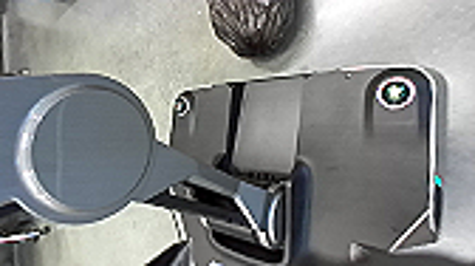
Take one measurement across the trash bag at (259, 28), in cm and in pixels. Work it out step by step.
Actual size ≈ 21.7 cm
Opposite edges: (216, 28), (286, 28)
Size in pixels = 286 - 216 = 70 px
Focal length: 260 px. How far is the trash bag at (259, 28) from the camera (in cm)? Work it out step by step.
Depth = focal length · actual size / size in pixels = 260 · 21.7 / 70 = 80.6 cm
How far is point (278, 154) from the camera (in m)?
0.599
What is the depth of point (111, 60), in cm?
152.3
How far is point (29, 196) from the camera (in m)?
0.211
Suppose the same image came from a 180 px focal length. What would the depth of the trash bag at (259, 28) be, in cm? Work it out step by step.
Depth = focal length · actual size / size in pixels = 180 · 21.7 / 70 = 55.8 cm
